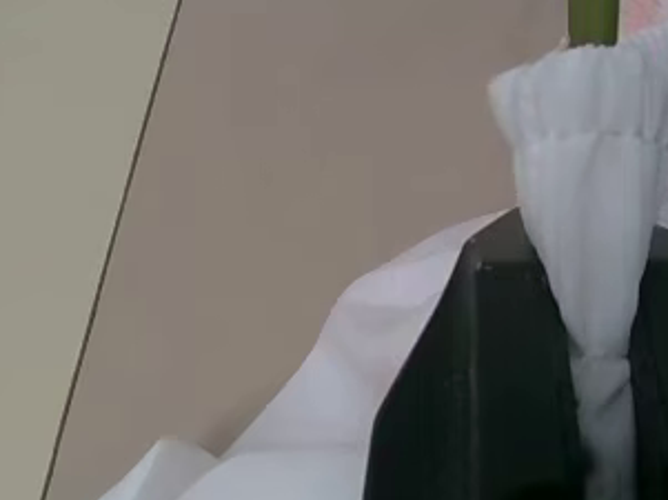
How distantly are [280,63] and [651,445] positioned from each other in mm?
281

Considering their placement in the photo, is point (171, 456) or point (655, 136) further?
point (171, 456)

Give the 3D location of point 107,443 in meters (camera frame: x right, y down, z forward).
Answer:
(-0.066, 0.057, 0.277)

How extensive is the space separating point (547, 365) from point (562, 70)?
0.025 metres

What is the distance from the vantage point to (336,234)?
27.8 cm

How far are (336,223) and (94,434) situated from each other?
9.6cm

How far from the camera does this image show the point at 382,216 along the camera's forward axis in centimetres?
27.4

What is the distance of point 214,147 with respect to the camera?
31.9 centimetres

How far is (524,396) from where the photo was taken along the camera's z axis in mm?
62

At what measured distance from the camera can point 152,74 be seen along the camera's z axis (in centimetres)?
35.4

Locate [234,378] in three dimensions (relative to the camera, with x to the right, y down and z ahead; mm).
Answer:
(-29, 38, 271)

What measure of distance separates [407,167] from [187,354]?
88 millimetres

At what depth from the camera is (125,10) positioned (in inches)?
15.09

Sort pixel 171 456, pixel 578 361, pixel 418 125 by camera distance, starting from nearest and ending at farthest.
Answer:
pixel 578 361
pixel 171 456
pixel 418 125

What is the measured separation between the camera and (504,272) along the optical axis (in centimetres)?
7.1

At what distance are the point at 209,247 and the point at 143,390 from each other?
0.160 feet

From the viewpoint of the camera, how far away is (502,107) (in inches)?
2.93

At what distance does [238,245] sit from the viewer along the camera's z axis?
0.291m

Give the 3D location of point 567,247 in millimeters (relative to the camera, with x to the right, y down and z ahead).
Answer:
(19, 0, 70)

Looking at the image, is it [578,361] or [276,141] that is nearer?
[578,361]

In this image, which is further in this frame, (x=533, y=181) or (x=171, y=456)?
(x=171, y=456)

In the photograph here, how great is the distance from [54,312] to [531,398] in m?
0.270

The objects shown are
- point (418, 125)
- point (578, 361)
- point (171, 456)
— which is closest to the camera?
point (578, 361)
